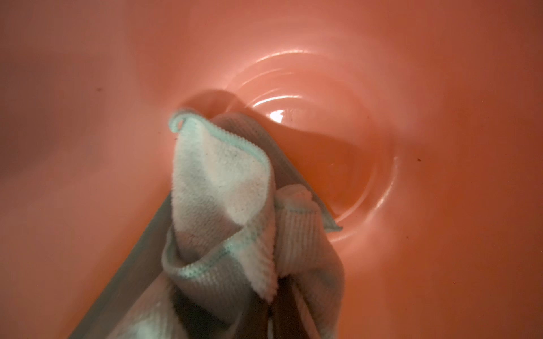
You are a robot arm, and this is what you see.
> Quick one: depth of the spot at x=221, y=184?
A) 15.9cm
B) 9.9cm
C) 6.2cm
B)
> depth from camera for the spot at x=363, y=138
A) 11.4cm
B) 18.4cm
A)
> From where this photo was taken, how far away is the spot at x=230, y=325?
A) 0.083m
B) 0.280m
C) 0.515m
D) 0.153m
A)
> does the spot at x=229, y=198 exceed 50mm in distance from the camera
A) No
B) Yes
B)
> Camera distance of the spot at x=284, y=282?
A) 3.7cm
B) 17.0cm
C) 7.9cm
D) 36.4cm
C)
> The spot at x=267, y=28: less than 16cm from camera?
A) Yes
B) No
A)
